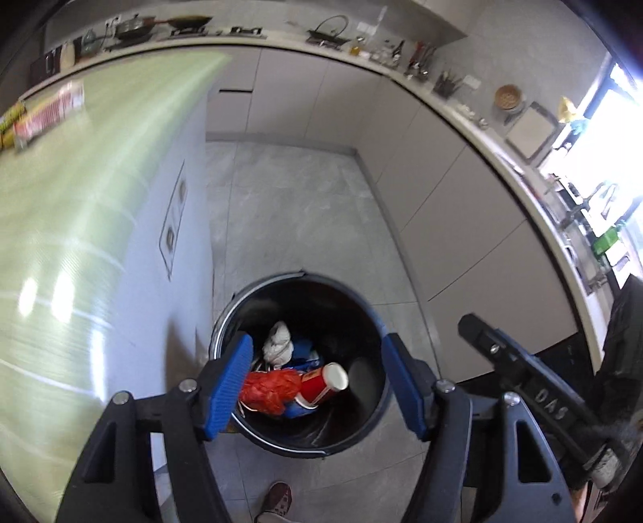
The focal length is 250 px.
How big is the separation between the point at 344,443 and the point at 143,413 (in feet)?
0.866

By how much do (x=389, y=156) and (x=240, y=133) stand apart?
1.080m

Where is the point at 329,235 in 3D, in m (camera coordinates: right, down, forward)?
(0.081, -0.217, 1.350)

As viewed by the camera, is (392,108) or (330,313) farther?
(392,108)

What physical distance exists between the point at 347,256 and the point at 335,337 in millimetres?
894

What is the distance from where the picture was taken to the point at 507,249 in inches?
27.95

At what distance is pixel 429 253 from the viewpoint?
1.153 m

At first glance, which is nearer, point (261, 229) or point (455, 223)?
point (455, 223)

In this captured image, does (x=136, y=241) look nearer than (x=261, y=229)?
Yes

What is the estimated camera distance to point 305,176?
157.4cm

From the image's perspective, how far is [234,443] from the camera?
70.1cm

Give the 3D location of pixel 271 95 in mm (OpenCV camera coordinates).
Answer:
(-293, -1200, 1307)

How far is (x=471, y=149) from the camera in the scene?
0.801 meters

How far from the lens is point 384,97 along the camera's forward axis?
1.304 m

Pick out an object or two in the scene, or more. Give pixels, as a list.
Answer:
- patterned shoe [279,497]
- red-and-white packet [48,117]
- green checked bench [80,225]

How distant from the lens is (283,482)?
0.662 meters

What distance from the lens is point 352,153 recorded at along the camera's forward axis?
1860 mm

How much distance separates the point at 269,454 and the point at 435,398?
2.993 feet
